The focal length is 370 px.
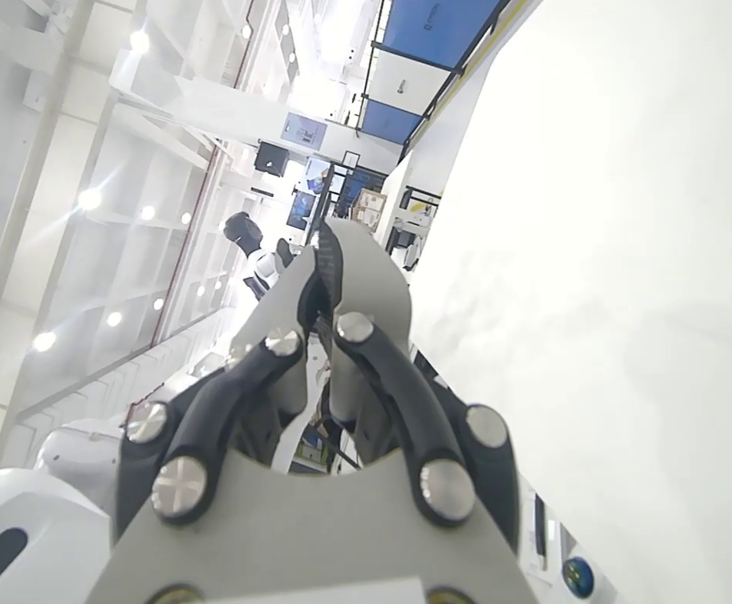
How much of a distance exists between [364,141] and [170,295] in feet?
13.31

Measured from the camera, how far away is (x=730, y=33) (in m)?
0.21

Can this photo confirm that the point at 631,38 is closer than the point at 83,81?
Yes

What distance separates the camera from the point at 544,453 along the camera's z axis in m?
0.27

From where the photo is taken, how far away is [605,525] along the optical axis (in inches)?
8.62

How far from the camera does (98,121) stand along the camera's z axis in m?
3.16

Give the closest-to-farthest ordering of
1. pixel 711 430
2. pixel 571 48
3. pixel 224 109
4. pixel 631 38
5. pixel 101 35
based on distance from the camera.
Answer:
pixel 711 430 → pixel 631 38 → pixel 571 48 → pixel 101 35 → pixel 224 109

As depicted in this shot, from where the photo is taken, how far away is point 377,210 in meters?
2.09

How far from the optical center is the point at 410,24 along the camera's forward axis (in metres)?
3.05

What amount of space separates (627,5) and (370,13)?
6.15m

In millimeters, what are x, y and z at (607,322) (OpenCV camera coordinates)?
(157, 10, 251)

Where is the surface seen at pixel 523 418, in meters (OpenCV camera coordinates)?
(0.121, 0.086, 0.304)

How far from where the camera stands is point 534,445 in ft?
0.94

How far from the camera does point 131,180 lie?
410.8cm

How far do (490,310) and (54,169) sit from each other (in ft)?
15.16

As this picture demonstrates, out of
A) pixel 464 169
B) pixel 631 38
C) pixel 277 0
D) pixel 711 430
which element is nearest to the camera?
pixel 711 430

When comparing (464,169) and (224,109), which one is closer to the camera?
(464,169)

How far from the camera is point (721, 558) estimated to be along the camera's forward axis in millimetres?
168

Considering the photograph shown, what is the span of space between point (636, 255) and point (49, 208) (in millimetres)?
4697

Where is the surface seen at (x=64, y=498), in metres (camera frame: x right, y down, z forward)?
(-0.304, 0.196, 0.346)

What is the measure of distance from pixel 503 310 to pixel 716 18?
259 mm

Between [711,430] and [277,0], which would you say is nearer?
[711,430]

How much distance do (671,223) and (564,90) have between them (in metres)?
0.24
